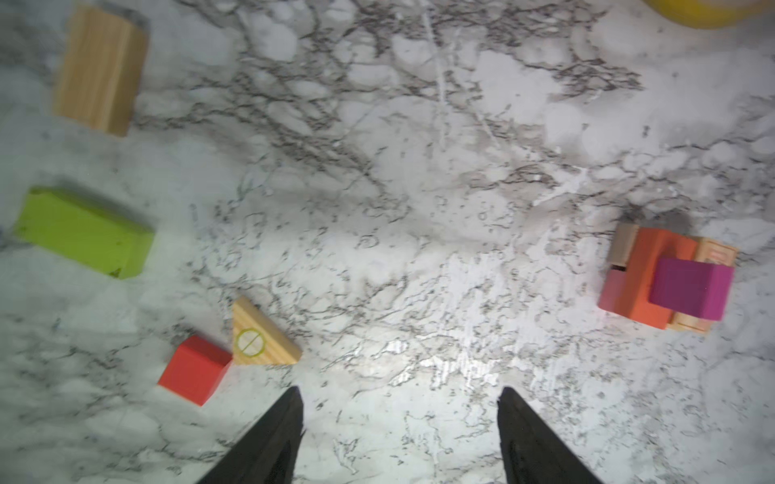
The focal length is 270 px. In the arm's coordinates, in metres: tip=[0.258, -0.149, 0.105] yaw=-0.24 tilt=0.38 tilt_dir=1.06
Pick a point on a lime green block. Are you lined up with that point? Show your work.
Lime green block: at (84, 232)
Going straight down, the gripper lands at: (380, 309)
Error right in the picture: about -0.175 m
Error up in the picture: about 0.053 m
Picture right, in the arm's axes = (cos(yaw), sin(yaw)) = (cos(-0.24), sin(-0.24)) = (0.971, -0.238)
Picture up, in the arm's axes = (-sin(yaw), cos(yaw)) = (0.238, 0.971)
Move = error right * picture right + error up * picture up = -0.175 * (0.971, -0.238) + 0.053 * (0.238, 0.971) = (-0.157, 0.093) m
New position = tip + move = (0.258, -0.149) + (-0.157, 0.093) = (0.101, -0.056) m
Length of the move = sqrt((-0.157)^2 + 0.093^2) = 0.182 m
Lined up (within 0.02 m)? 0.182 >= 0.02, so no
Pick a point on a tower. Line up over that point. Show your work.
Tower: at (654, 276)
Going straight down, the gripper lands at: (380, 309)
Error right in the picture: about 0.179 m
Error up in the picture: about 0.025 m
Picture right, in the arm's axes = (cos(yaw), sin(yaw)) = (cos(-0.24), sin(-0.24)) = (0.971, -0.238)
Picture up, in the arm's axes = (-sin(yaw), cos(yaw)) = (0.238, 0.971)
Move = error right * picture right + error up * picture up = 0.179 * (0.971, -0.238) + 0.025 * (0.238, 0.971) = (0.180, -0.018) m
New position = tip + move = (0.258, -0.149) + (0.180, -0.018) = (0.438, -0.167) m
Length of the move = sqrt(0.180^2 + (-0.018)^2) = 0.181 m
Lined up before moving (within 0.02 m)? 0.181 >= 0.02, so no
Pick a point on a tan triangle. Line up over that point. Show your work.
Tan triangle: at (259, 339)
Going straight down, the gripper lands at: (380, 309)
Error right in the picture: about -0.079 m
Error up in the picture: about -0.012 m
Picture right, in the arm's axes = (cos(yaw), sin(yaw)) = (cos(-0.24), sin(-0.24)) = (0.971, -0.238)
Picture up, in the arm's axes = (-sin(yaw), cos(yaw)) = (0.238, 0.971)
Move = error right * picture right + error up * picture up = -0.079 * (0.971, -0.238) + (-0.012) * (0.238, 0.971) = (-0.080, 0.007) m
New position = tip + move = (0.258, -0.149) + (-0.080, 0.007) = (0.178, -0.142) m
Length of the move = sqrt((-0.080)^2 + 0.007^2) = 0.080 m
Lined up before moving (within 0.02 m)? 0.080 >= 0.02, so no
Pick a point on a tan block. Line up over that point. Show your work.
Tan block: at (100, 69)
Going straight down, the gripper lands at: (380, 309)
Error right in the picture: about -0.159 m
Error up in the picture: about 0.139 m
Picture right, in the arm's axes = (cos(yaw), sin(yaw)) = (cos(-0.24), sin(-0.24)) = (0.971, -0.238)
Picture up, in the arm's axes = (-sin(yaw), cos(yaw)) = (0.238, 0.971)
Move = error right * picture right + error up * picture up = -0.159 * (0.971, -0.238) + 0.139 * (0.238, 0.971) = (-0.121, 0.173) m
New position = tip + move = (0.258, -0.149) + (-0.121, 0.173) = (0.137, 0.024) m
Length of the move = sqrt((-0.121)^2 + 0.173^2) = 0.211 m
Lined up before moving (within 0.02 m)? 0.211 >= 0.02, so no
